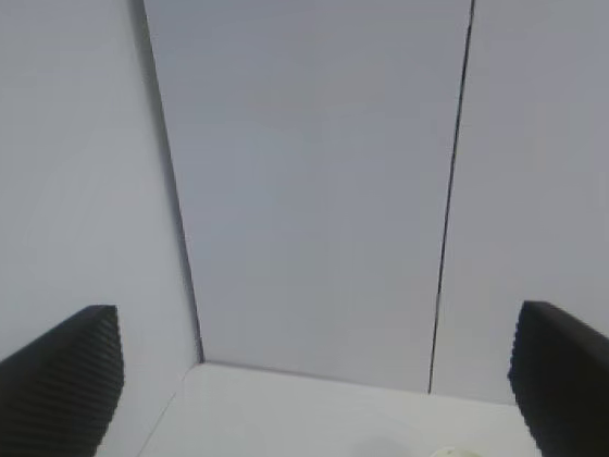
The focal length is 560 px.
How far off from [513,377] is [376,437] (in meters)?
0.75

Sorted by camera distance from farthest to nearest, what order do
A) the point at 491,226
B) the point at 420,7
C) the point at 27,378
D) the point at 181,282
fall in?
1. the point at 181,282
2. the point at 491,226
3. the point at 420,7
4. the point at 27,378

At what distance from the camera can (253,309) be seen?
0.91 meters

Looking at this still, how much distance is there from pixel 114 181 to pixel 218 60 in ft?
0.65

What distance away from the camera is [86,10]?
2.024 ft

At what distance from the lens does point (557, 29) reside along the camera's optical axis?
0.59 m

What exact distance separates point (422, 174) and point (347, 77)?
155 millimetres

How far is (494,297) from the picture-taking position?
77.7 cm

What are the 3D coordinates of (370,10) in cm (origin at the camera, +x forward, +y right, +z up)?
(62.7, 7.4, 24.7)

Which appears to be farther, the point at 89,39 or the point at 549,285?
the point at 549,285

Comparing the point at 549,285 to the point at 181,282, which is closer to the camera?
the point at 549,285

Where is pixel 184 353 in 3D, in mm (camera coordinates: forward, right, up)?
(937, -196, -203)

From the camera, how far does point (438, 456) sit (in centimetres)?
65.5

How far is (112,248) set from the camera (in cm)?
70.9

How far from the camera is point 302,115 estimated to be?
2.343 ft

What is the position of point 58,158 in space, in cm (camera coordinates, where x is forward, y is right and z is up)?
(59.7, -25.7, 7.4)

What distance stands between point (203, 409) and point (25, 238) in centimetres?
43.8

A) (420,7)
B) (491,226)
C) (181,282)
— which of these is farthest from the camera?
(181,282)

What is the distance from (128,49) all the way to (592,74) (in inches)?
21.41

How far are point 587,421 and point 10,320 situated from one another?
1.868 ft

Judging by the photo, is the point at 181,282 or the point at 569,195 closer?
the point at 569,195

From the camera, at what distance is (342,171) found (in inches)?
29.10

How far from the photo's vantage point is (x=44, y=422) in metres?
0.09
